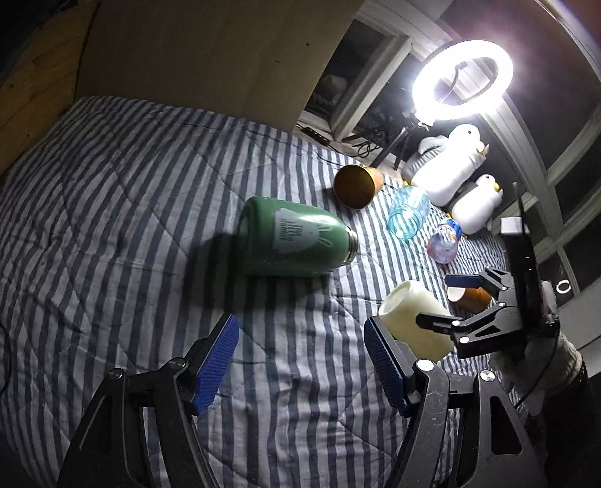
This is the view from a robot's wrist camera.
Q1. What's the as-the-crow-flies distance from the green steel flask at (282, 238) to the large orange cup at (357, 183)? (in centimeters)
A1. 22.0 cm

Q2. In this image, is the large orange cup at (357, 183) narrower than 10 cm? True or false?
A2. true

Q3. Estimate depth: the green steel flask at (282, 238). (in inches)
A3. 8.0 in

